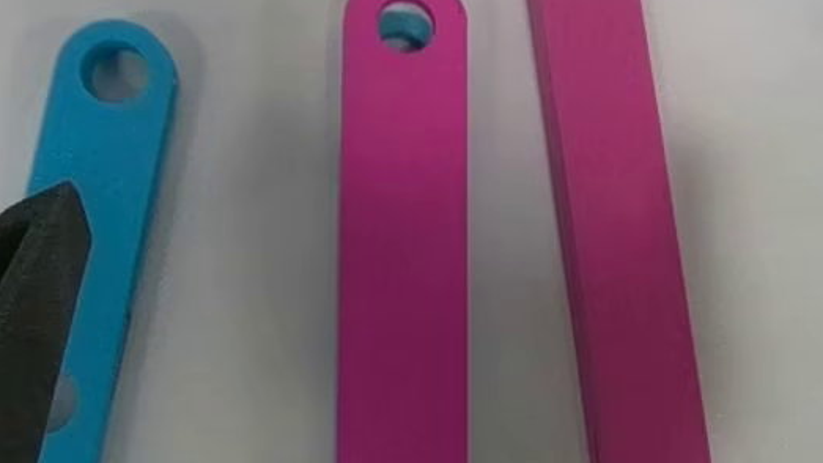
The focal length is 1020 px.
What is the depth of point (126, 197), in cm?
15.7
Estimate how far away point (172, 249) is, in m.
0.16
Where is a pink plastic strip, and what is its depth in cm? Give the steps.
Position in the image: (603, 125)
Endpoints: (572, 310), (685, 293)
Size in the image = √((685 - 572)² + (310 - 293)²) = 114 px
Actual size ≈ 1.9 cm
Depth = focal length · actual size / size in the image = 1020 · 1.9 / 114 = 17.0 cm
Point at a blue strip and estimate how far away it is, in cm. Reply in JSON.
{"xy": [99, 148], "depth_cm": 15.8}
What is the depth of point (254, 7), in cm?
17.1
